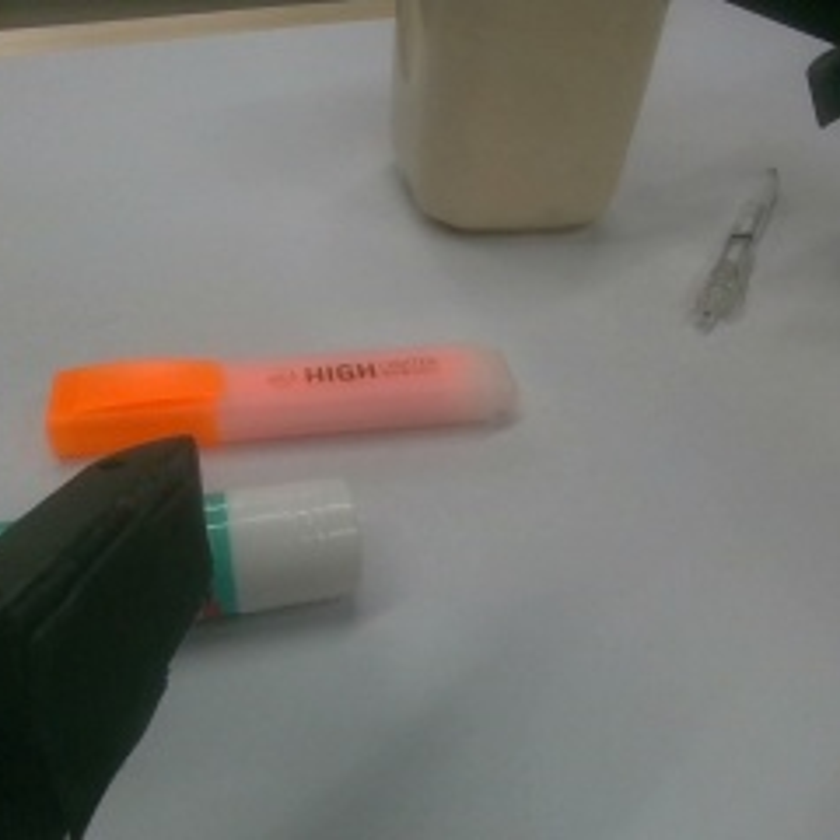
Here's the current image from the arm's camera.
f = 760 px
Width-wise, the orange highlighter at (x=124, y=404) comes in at 20mm.
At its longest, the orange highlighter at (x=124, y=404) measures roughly 120mm.
